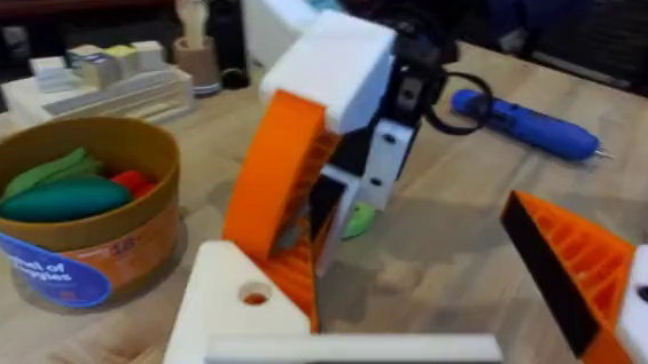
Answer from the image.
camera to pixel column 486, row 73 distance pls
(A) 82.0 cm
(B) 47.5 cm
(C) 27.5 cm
(A)
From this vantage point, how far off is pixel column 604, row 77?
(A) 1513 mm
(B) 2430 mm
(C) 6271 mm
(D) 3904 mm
(A)
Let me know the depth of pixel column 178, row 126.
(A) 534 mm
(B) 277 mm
(A)
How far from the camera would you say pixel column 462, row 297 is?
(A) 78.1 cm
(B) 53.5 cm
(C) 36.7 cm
(C)
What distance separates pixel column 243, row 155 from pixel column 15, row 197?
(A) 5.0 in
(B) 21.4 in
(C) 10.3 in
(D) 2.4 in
(C)
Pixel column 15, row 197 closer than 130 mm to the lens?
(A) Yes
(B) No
(B)
